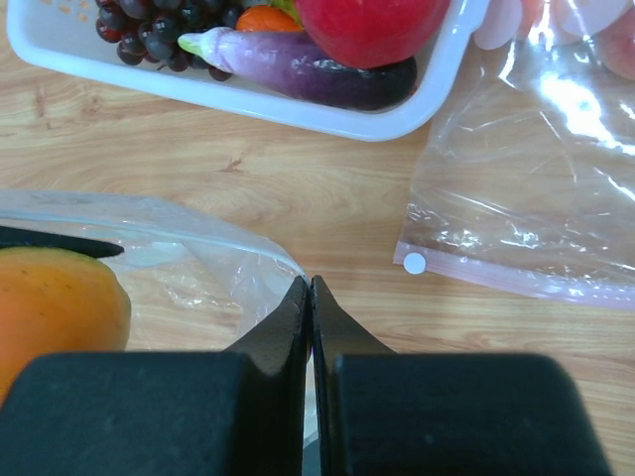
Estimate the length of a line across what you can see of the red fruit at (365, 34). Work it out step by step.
Physical span: about 5.9 cm
Endpoints: (309, 34), (433, 34)
Apparent span = 433 - 309 = 124 px
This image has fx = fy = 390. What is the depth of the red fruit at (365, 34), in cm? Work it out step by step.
Depth = focal length * physical span / apparent span = 390 * 5.9 / 124 = 18.6 cm
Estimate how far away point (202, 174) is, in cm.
36.0
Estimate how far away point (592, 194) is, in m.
0.24
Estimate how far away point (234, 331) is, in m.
0.35
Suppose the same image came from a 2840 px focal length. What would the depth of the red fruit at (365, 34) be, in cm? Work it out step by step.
Depth = focal length * physical span / apparent span = 2840 * 5.9 / 124 = 135.1 cm
